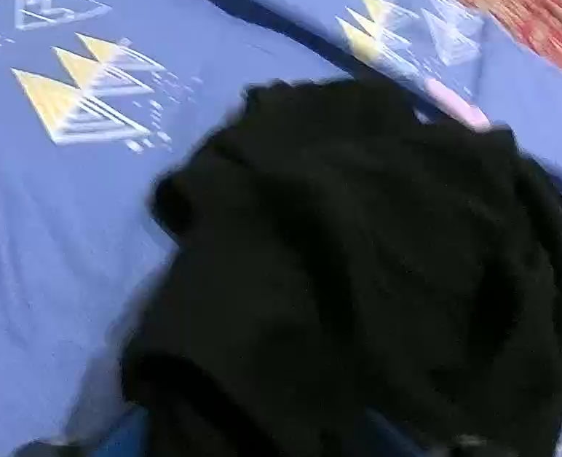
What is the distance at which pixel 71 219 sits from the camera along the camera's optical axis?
0.222 metres

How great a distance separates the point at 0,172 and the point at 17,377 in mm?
100

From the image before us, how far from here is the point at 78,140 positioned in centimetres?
25.9

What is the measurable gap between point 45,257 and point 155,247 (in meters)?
0.050

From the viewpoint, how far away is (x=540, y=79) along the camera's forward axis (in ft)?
1.799

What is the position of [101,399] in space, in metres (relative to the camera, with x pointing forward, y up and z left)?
(0.175, -0.059, 0.062)

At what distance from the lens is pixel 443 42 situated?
20.21 inches

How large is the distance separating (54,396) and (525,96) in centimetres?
53.2

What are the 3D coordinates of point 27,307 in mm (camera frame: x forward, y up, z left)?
(184, -28, 94)

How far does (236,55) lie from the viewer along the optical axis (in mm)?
407

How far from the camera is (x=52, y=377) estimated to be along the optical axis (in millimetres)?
171

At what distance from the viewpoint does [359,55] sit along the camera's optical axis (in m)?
0.462

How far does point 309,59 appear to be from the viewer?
1.485ft

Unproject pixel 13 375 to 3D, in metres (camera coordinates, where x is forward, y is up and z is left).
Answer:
(0.164, -0.049, 0.091)

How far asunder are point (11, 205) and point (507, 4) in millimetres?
615

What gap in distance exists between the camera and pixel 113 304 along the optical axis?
0.667 ft

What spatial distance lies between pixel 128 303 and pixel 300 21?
0.332 m
